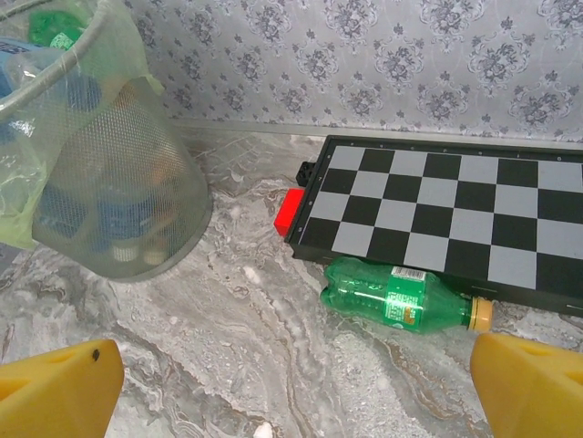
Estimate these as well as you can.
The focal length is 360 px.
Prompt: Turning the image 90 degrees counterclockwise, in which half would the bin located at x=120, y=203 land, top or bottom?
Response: bottom

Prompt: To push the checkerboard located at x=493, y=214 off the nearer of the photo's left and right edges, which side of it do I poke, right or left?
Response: left

